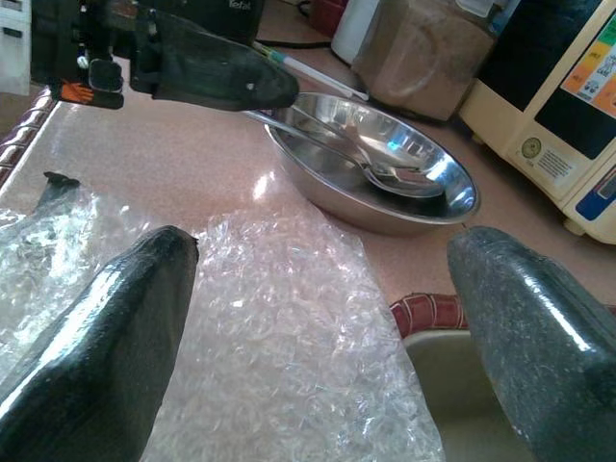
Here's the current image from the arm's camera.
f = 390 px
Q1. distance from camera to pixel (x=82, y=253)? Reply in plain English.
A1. Looking through the camera, pixel (x=82, y=253) is about 0.141m away.

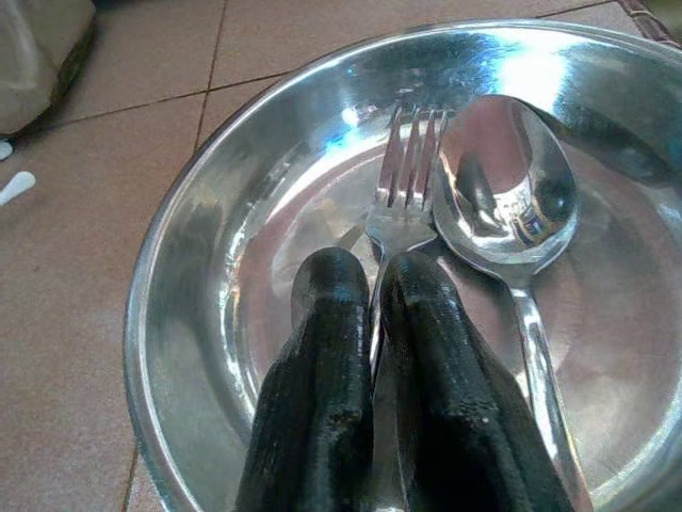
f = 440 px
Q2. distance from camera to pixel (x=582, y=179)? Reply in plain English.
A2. Looking through the camera, pixel (x=582, y=179) is about 0.134m away.

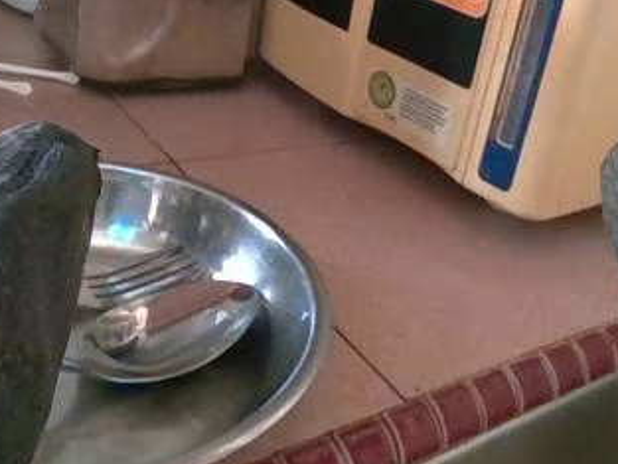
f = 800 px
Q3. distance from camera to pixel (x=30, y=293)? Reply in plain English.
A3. Looking through the camera, pixel (x=30, y=293) is about 0.077m away.

